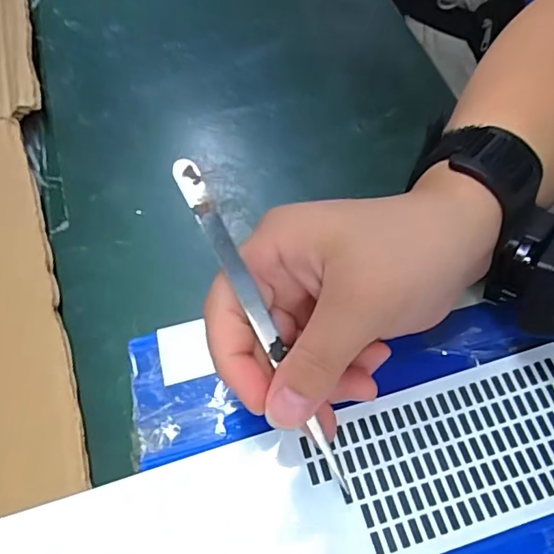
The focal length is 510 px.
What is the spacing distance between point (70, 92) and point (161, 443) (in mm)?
257

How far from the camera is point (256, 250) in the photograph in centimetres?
18.4

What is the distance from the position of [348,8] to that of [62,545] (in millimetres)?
392

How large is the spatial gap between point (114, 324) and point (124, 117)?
15.5 centimetres

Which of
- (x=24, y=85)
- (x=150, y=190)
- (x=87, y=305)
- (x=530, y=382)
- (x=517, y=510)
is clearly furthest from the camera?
(x=24, y=85)

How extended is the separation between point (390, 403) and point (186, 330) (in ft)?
0.336

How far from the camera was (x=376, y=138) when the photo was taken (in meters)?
0.321

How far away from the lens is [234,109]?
33.8cm

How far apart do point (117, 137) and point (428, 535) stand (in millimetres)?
287

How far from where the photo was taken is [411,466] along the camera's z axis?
0.196m

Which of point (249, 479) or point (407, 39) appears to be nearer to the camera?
point (249, 479)

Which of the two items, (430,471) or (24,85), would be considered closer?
(430,471)

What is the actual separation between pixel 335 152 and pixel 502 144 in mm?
131

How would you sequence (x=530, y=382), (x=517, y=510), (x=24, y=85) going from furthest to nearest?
(x=24, y=85)
(x=530, y=382)
(x=517, y=510)

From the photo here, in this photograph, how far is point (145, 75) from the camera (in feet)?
1.210

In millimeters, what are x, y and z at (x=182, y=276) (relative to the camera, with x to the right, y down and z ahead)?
(-48, 1, 271)

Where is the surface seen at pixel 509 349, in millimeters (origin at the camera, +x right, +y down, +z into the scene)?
(106, 33, 220)

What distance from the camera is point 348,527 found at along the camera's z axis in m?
0.187

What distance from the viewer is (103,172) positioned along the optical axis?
12.68 inches

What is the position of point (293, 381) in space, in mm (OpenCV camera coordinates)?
(6, 36, 173)

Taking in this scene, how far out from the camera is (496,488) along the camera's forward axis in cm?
18.8

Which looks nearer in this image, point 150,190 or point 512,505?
point 512,505

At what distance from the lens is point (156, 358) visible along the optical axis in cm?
23.8
